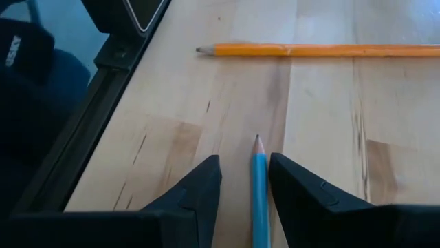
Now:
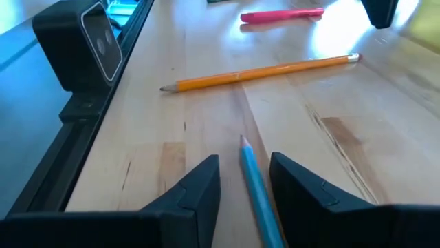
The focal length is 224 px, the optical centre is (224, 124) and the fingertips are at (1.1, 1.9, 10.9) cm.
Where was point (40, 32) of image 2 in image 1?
out of view
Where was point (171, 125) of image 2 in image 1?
[195, 100]
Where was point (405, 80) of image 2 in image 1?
out of view
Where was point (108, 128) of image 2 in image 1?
[135, 88]
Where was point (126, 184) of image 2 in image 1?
[136, 160]
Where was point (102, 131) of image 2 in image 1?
[128, 92]
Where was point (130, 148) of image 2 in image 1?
[150, 119]
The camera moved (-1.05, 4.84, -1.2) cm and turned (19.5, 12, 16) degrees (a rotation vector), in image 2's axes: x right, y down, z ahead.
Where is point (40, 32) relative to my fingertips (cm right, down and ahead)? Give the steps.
Match in image 1: out of view, so can't triangulate
Depth ≈ 12.9 cm
Right of the camera ≈ -10.8 cm
Down from the camera ≈ -5.4 cm
From the fingertips = (right, down, depth) - fingertips = (-10.8, -5.4, 12.9) - (1.1, 1.9, 10.9) = (-11.9, -7.3, 2.0) cm
Between the fingers? no
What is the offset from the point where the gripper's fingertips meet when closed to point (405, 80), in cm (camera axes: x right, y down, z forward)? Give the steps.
Match in image 1: out of view, so can't triangulate
Depth ≈ 19.0 cm
Right of the camera ≈ 15.6 cm
Down from the camera ≈ -3.8 cm
From the fingertips = (right, down, depth) - fingertips = (15.6, -3.8, 19.0) - (1.1, 1.9, 10.9) = (14.5, -5.7, 8.1) cm
Between the fingers? no
